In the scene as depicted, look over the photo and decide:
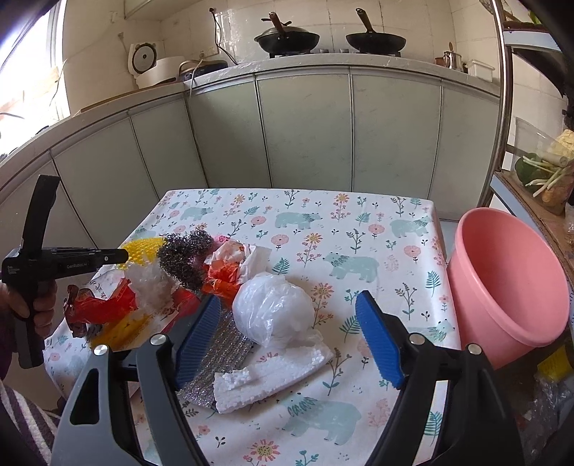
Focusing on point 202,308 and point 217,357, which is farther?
point 217,357

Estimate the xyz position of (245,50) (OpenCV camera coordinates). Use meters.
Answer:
(-0.296, -1.278, 1.092)

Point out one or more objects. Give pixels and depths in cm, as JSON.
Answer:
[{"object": "white plastic bag", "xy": [274, 308], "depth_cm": 15.7}]

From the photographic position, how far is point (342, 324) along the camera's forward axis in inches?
7.63

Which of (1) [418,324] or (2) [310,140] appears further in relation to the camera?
(2) [310,140]

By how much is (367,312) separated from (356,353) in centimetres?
9.7

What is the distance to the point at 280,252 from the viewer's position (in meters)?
0.28

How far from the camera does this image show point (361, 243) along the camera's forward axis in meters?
0.27

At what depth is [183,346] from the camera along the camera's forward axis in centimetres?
6.8

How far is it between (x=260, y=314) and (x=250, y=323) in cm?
1.2

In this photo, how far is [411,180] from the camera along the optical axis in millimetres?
902

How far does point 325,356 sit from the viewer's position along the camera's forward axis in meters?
0.16

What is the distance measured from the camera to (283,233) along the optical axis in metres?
0.30

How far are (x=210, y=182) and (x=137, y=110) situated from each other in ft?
2.01

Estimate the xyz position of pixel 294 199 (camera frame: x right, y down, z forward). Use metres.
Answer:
(0.010, -0.061, 0.354)

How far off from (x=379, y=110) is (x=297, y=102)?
0.34m

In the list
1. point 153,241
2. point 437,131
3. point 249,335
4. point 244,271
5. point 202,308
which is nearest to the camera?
point 202,308

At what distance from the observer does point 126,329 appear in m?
0.16
